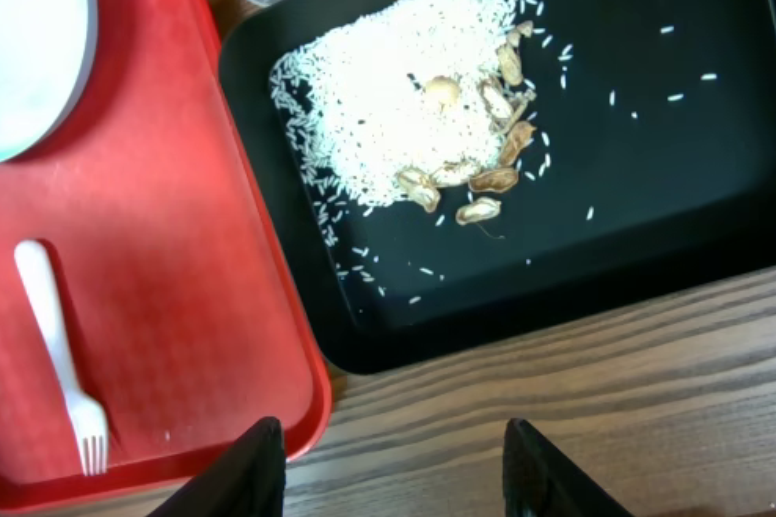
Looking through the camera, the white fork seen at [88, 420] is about 338 millimetres away.
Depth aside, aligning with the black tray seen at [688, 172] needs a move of 149 millimetres to the right and 3 millimetres up.
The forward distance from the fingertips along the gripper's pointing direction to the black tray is 180 millimetres.
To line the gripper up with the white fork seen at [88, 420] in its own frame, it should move 205 millimetres to the left and 170 millimetres down.
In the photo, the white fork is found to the left of the gripper.
